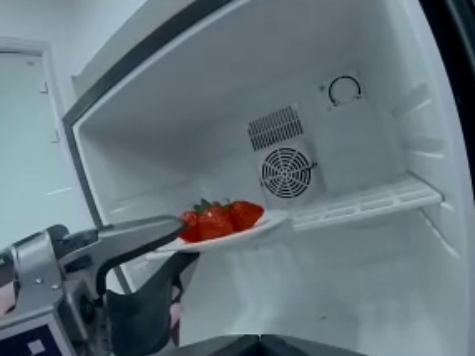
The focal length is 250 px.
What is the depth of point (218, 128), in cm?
41.7
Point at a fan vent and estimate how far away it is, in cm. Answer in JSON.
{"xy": [284, 177], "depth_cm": 39.2}
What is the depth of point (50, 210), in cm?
114.8
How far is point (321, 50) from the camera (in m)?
0.259
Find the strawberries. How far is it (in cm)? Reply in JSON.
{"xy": [223, 218], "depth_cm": 22.9}
